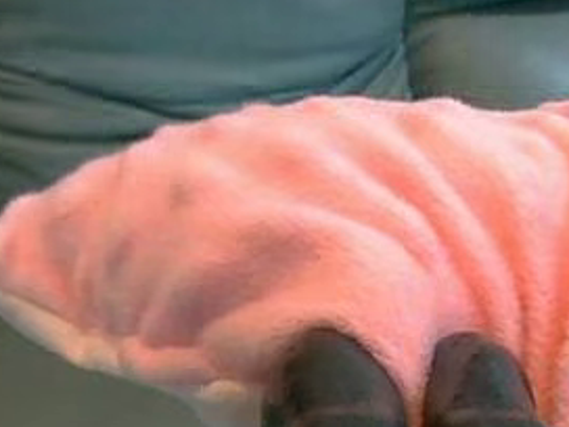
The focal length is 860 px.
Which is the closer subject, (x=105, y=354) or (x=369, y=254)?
(x=369, y=254)

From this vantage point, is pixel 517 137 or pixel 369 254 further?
pixel 517 137

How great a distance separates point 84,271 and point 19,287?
0.083 ft

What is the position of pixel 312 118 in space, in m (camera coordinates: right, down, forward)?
(0.005, -0.016, 0.145)

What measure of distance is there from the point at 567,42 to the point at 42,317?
0.883 meters

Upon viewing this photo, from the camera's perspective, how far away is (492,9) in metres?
0.954

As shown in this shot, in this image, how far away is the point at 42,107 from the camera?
2.525ft

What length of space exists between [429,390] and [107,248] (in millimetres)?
82

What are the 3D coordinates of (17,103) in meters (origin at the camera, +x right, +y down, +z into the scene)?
(-0.229, -0.093, 0.767)

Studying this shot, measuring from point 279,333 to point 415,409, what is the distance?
22mm

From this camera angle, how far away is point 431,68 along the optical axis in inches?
36.86

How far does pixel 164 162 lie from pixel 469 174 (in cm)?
5.4

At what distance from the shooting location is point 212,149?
0.480 feet

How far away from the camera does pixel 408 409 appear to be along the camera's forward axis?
0.086 metres

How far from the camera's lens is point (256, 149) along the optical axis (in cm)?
13.9

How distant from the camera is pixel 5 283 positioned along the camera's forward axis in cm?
18.0

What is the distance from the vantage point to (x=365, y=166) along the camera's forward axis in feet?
0.421

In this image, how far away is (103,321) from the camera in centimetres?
15.2

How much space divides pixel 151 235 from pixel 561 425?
0.239 feet

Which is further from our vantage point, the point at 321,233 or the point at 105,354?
the point at 105,354

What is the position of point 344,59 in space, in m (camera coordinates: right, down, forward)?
(0.062, -0.153, 0.878)
